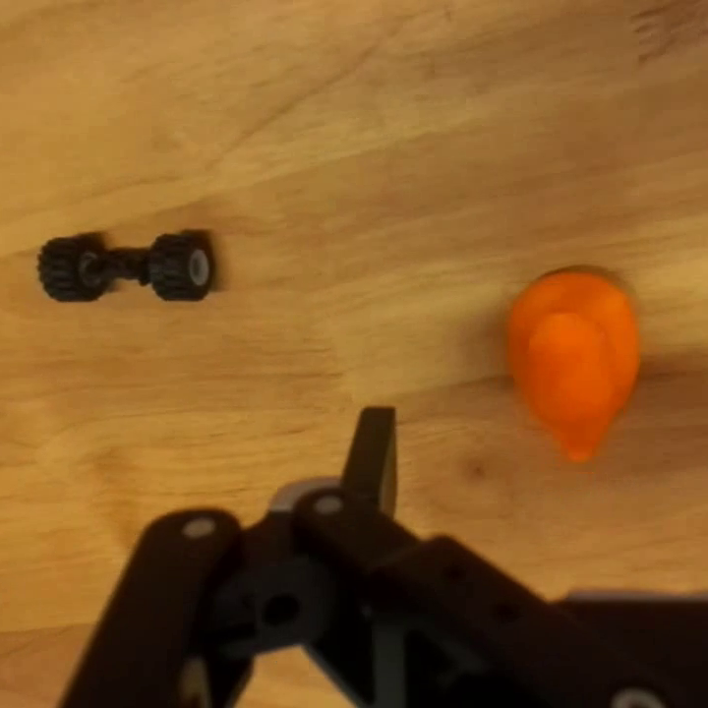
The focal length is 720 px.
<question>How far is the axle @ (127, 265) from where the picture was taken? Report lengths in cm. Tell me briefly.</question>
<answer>The camera sees the axle @ (127, 265) at a depth of 22.1cm.</answer>
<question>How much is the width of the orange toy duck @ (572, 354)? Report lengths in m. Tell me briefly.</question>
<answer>The orange toy duck @ (572, 354) measures 0.038m across.</answer>
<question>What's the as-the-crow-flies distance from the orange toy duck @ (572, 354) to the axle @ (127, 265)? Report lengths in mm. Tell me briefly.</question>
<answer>The distance separating the orange toy duck @ (572, 354) and the axle @ (127, 265) is roughly 138mm.</answer>
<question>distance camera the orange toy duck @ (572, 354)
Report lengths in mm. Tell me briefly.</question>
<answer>Seen from the camera, the orange toy duck @ (572, 354) lies at a depth of 196mm.</answer>
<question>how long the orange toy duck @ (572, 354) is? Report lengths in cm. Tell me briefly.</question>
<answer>The object referred to as the orange toy duck @ (572, 354) is roughly 5.8cm long.</answer>
